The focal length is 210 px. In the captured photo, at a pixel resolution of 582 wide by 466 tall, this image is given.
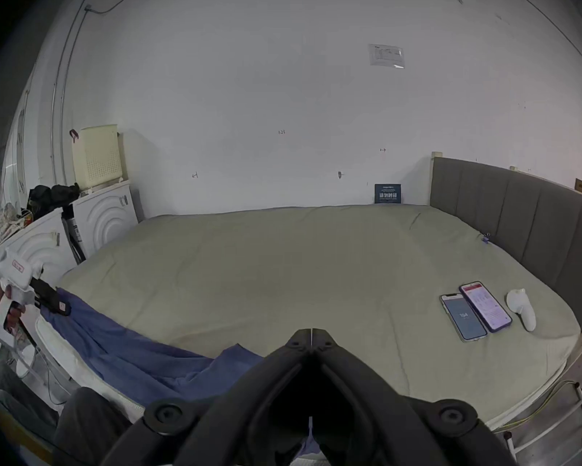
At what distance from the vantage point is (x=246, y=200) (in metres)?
1.33

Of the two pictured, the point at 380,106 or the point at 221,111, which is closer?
the point at 380,106

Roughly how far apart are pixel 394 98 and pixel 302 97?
22.01 inches

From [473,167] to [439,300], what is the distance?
0.66 m

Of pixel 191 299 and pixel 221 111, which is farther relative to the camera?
pixel 221 111

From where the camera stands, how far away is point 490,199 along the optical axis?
51.8 centimetres

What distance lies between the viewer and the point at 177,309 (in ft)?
1.49

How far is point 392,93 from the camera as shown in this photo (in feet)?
3.14

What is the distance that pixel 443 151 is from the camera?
1.02 metres

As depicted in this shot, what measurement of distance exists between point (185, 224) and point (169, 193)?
46.9 cm

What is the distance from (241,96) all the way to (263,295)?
1185 mm

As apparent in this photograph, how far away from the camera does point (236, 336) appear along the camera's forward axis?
37.4 cm

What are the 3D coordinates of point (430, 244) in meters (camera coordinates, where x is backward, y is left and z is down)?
(-0.604, -0.480, 0.036)

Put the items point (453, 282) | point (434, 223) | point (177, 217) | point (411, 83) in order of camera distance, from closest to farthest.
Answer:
point (453, 282) < point (434, 223) < point (411, 83) < point (177, 217)

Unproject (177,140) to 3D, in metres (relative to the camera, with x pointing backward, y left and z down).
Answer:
(-1.230, 0.808, -0.647)

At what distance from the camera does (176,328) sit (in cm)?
39.0

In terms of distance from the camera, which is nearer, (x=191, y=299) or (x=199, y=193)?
(x=191, y=299)

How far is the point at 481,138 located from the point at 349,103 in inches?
39.06

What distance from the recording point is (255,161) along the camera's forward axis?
123.1 centimetres

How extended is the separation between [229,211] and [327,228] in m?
0.79

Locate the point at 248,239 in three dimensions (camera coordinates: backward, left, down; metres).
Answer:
(-0.825, 0.171, 0.025)

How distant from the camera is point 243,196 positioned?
1.32 m

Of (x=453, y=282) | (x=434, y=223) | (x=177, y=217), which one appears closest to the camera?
(x=453, y=282)
